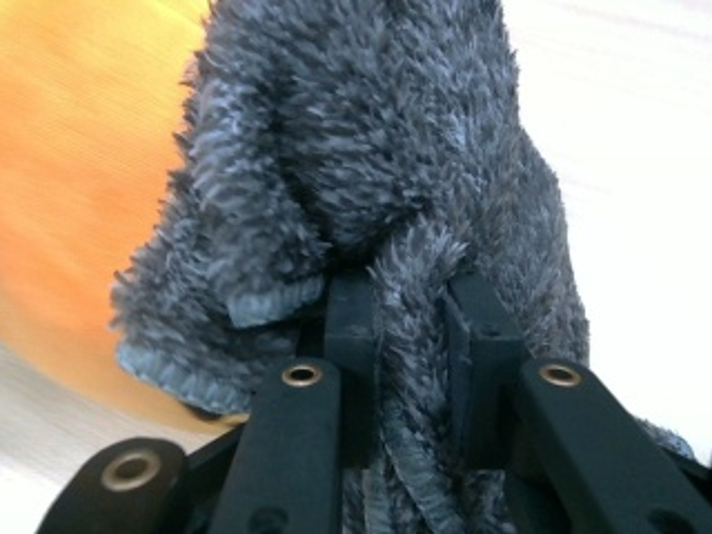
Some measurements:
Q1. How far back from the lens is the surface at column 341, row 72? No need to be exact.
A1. It's roughly 8 cm from the lens.

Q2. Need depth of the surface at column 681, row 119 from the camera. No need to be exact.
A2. Looks like 24 cm.

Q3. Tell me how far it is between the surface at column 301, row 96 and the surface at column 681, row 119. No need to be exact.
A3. ~24 cm

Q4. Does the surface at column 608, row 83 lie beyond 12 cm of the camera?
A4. Yes

